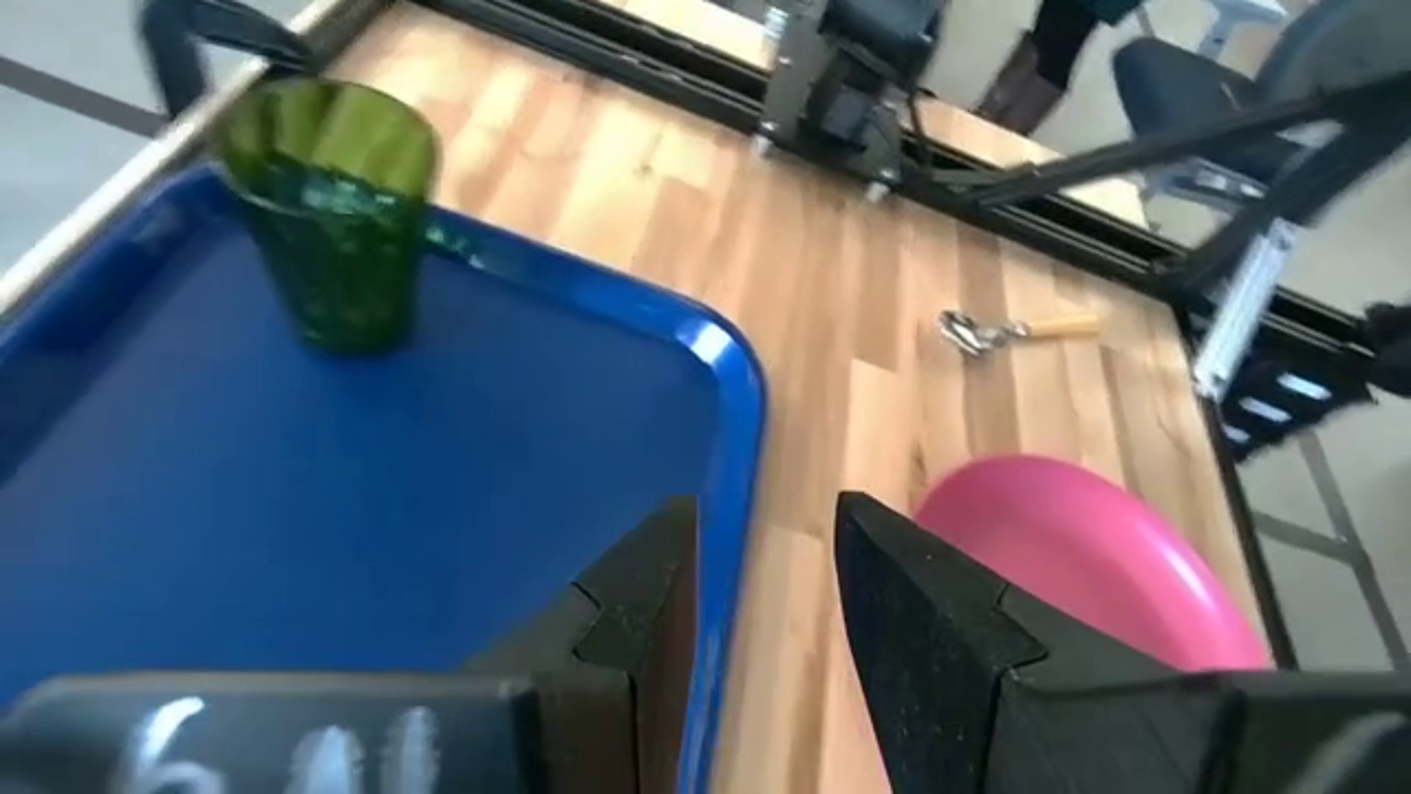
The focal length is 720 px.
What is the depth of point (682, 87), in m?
0.590
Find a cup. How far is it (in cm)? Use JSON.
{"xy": [325, 151], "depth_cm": 33.6}
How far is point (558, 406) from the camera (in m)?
0.407
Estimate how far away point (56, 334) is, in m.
0.326
